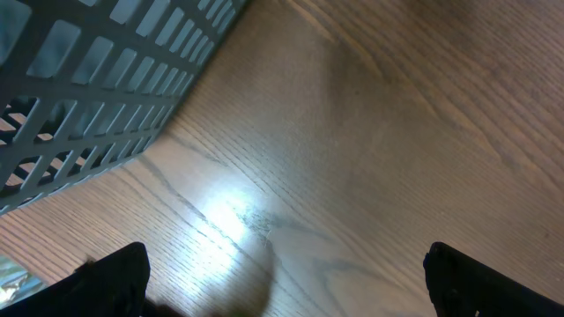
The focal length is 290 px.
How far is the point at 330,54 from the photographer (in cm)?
31.2

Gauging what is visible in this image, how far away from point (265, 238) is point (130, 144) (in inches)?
7.03

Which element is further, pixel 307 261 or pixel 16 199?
pixel 307 261

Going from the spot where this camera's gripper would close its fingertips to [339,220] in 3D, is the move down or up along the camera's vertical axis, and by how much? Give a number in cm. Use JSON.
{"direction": "down", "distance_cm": 3.8}

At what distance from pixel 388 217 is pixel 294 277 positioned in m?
0.13

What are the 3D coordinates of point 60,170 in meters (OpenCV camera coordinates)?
(-0.138, 0.007, 0.174)

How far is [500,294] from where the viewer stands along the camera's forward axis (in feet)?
0.21

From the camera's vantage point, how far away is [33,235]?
1.172 ft

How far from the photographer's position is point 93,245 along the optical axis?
35.4cm

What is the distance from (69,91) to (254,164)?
8.25 inches

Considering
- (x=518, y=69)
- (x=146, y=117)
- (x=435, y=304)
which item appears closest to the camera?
(x=435, y=304)

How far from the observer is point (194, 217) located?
341mm

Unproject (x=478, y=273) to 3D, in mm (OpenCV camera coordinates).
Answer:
(49, 29, 71)

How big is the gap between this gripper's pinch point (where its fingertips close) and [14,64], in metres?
0.12

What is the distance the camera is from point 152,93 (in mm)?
218

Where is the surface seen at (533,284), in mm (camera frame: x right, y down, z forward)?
(285, 144, 324)

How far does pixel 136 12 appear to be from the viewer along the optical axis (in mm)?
143

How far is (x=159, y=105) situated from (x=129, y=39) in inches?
3.95

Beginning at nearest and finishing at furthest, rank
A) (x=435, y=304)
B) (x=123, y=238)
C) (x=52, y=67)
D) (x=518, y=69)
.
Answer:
1. (x=435, y=304)
2. (x=52, y=67)
3. (x=518, y=69)
4. (x=123, y=238)

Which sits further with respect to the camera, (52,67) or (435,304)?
(52,67)

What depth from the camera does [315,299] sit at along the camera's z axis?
0.34 m

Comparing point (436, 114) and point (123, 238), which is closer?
point (436, 114)

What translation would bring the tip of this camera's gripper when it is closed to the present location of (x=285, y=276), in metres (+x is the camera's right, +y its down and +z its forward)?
(0.002, 0.107, 0.247)

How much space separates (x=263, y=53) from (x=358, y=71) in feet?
0.35

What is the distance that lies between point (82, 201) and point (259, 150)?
22.9 cm

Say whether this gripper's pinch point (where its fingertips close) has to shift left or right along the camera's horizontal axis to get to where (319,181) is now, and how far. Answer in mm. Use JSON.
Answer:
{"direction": "right", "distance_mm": 41}

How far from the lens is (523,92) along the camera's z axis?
0.30m
